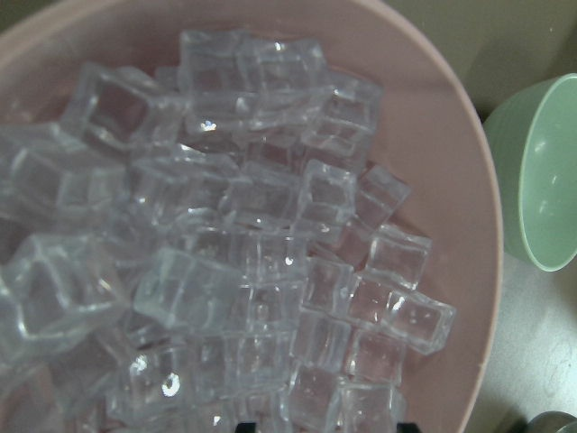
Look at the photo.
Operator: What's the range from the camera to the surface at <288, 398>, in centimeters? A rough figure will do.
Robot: 17 centimeters
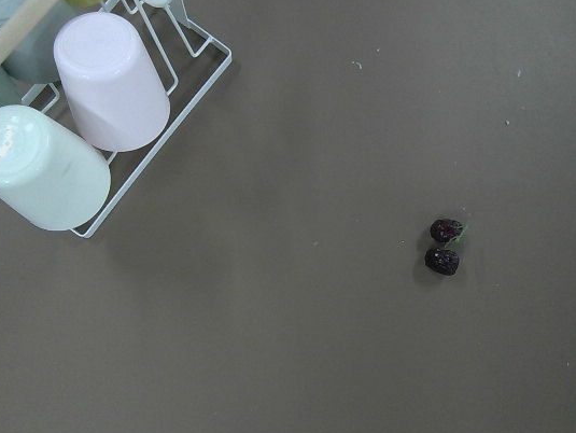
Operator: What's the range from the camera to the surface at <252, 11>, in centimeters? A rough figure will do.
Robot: 51 centimeters
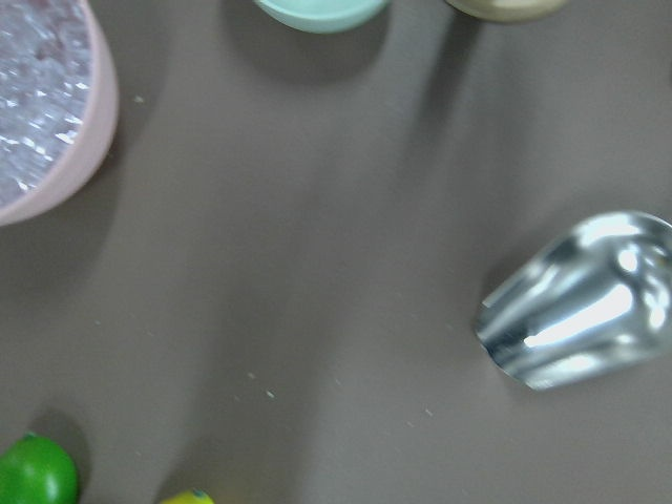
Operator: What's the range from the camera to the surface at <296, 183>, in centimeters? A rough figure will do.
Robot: 37 centimeters
